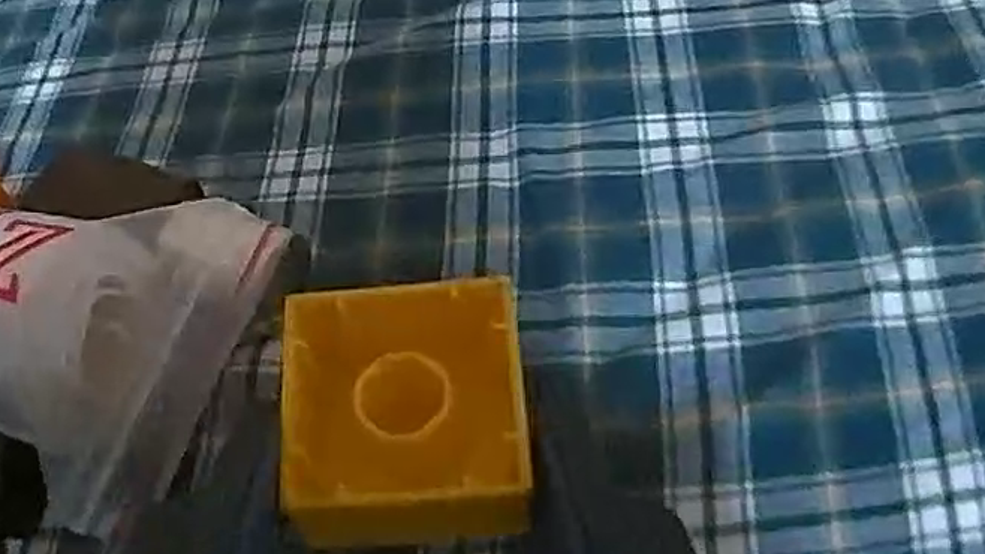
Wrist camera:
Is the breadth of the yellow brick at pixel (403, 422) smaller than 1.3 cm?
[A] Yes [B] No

[B] No

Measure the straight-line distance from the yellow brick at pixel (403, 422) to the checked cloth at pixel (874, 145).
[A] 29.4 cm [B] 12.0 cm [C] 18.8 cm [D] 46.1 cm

[B] 12.0 cm

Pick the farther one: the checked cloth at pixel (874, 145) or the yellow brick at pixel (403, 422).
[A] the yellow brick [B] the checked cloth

[B] the checked cloth

